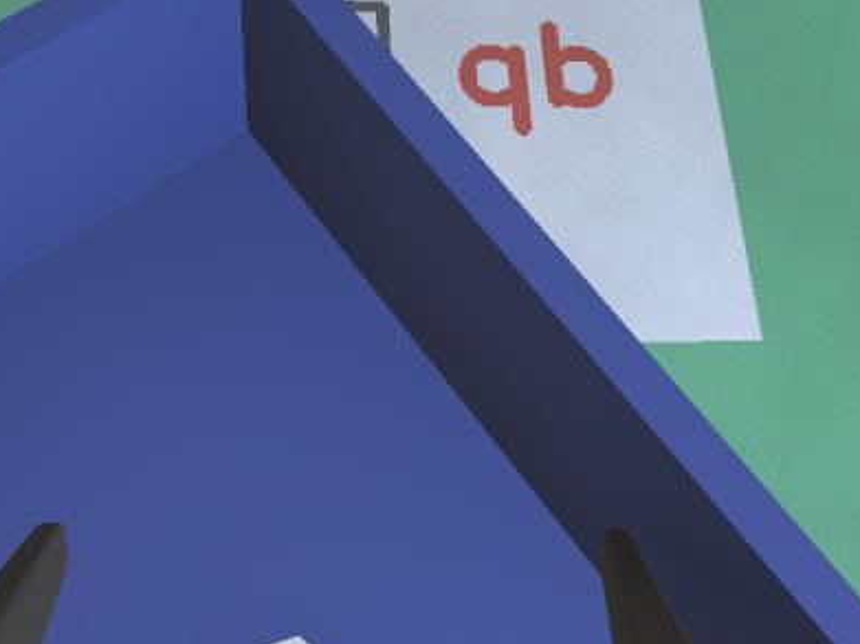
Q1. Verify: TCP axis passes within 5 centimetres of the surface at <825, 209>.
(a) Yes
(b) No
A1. b

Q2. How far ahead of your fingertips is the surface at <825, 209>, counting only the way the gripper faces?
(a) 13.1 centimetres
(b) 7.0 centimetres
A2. b

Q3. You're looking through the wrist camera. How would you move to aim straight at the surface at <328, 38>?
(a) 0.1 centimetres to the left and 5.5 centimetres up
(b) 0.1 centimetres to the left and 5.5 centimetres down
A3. a

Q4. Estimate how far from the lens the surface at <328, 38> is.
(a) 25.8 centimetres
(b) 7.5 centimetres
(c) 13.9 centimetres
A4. c

